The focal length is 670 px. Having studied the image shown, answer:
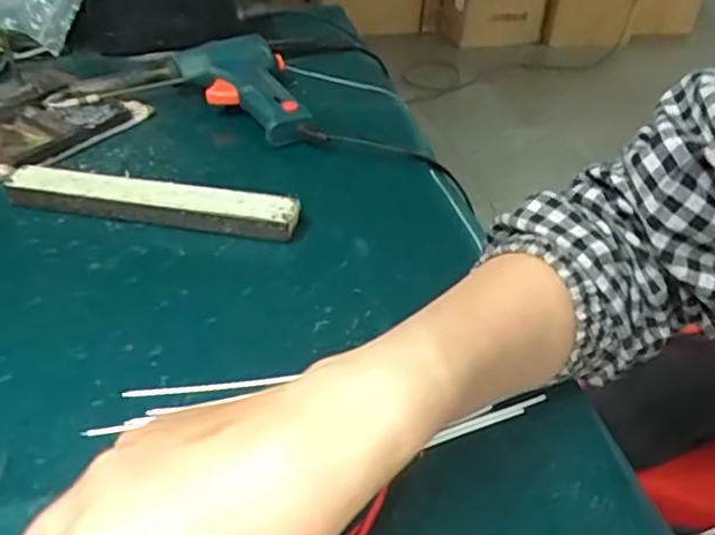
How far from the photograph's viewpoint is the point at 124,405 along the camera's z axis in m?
0.324

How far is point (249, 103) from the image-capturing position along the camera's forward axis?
1.835 feet

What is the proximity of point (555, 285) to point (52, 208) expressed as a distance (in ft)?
1.113

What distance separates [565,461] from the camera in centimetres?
30.1

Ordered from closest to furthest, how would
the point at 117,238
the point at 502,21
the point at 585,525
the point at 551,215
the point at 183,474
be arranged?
1. the point at 183,474
2. the point at 585,525
3. the point at 551,215
4. the point at 117,238
5. the point at 502,21

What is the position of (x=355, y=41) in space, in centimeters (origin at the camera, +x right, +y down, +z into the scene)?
(-0.2, -24.0, 70.6)

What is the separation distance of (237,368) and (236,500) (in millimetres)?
153

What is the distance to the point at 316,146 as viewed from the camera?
53.2 cm

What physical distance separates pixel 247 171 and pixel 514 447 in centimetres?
29.4

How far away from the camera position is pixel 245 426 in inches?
8.57

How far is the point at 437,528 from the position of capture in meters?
0.279

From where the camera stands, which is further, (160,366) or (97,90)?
(97,90)

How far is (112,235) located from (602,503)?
330mm

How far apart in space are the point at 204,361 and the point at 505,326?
166 millimetres

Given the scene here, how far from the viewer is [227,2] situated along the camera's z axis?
2.313 feet

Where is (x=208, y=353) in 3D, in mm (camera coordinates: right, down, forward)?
(-80, 46, 357)

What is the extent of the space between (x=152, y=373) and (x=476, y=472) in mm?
169

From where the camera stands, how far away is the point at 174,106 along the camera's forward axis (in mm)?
580

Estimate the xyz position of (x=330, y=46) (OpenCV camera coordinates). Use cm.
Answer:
(-2.8, -22.7, 68.5)

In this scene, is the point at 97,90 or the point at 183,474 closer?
the point at 183,474

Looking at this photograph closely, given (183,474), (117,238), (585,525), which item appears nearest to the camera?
(183,474)

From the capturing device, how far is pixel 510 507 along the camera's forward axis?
0.286 meters

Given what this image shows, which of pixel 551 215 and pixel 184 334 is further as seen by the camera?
pixel 184 334
